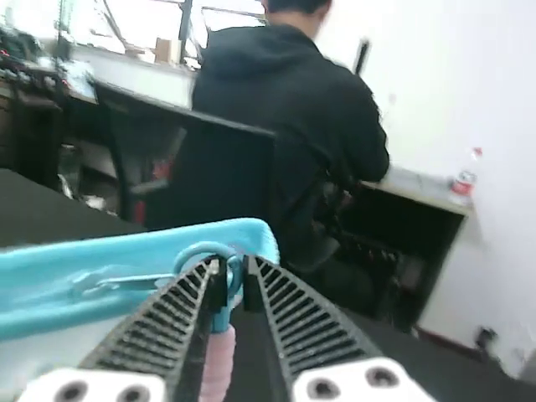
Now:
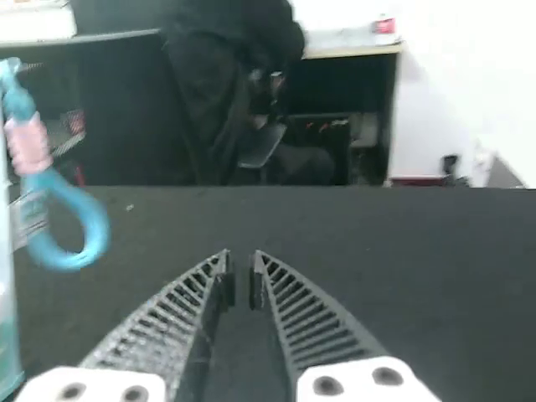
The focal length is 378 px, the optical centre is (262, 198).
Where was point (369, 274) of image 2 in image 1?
out of view
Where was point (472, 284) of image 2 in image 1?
out of view
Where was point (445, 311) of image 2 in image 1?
out of view
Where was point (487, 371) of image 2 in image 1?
out of view
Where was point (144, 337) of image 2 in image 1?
on the gripper
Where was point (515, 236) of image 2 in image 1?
out of view
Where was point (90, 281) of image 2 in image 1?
hidden
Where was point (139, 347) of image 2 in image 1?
on the gripper
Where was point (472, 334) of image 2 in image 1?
out of view
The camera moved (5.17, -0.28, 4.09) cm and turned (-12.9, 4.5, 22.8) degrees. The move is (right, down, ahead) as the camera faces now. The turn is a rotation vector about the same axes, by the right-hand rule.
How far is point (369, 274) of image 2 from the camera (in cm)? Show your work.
Same point in image 1: out of view, so can't triangulate
Depth by eye ≈ 29.6 cm
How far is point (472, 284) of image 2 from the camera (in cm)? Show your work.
Same point in image 1: out of view, so can't triangulate
Depth by eye ≈ 27.8 cm
